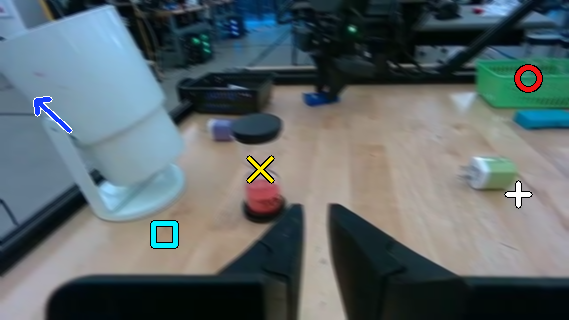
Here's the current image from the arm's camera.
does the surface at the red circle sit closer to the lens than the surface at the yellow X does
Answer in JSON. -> {"result": false}
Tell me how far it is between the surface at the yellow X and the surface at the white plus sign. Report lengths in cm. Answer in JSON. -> {"result_cm": 26.6}
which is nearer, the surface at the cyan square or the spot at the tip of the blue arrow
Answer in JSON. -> {"result": "spot at the tip of the blue arrow"}
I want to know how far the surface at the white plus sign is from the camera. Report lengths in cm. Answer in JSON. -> {"result_cm": 29.3}
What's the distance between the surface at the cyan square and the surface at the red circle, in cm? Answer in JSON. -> {"result_cm": 56.2}
